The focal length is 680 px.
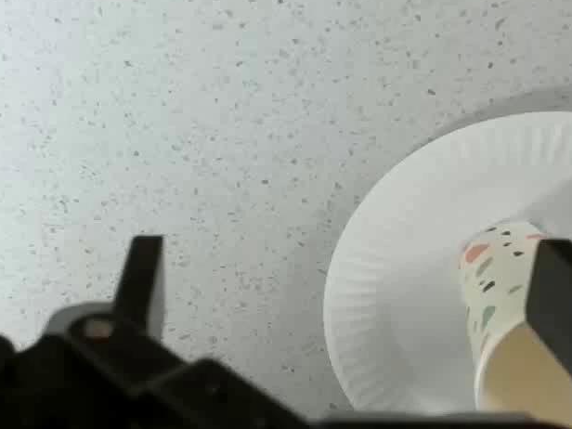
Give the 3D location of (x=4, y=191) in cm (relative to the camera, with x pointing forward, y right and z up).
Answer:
(38.9, -16.7, 1.3)

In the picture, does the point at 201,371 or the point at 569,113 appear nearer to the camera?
the point at 201,371

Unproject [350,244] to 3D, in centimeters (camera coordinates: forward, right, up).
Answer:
(37.4, 3.4, -1.6)

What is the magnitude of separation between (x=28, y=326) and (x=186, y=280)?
110mm

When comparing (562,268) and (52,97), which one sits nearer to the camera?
(562,268)

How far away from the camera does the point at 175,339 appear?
1.358ft

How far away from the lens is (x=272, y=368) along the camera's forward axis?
0.417 metres

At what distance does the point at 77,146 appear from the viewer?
0.375 m

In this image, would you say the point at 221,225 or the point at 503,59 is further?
the point at 221,225

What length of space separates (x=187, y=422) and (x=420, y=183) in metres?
0.293

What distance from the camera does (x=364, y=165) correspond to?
1.211 ft

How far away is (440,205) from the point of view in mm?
369

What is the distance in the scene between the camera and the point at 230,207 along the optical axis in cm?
38.2

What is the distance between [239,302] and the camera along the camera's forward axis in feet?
1.319

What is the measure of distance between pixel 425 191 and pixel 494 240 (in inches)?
1.64

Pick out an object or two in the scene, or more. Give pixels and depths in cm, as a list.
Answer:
- speckled paper cup (496,281): 32.0 cm
- white paper plate (389,225): 37.2 cm

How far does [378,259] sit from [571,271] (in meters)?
0.229

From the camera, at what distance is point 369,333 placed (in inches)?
15.42
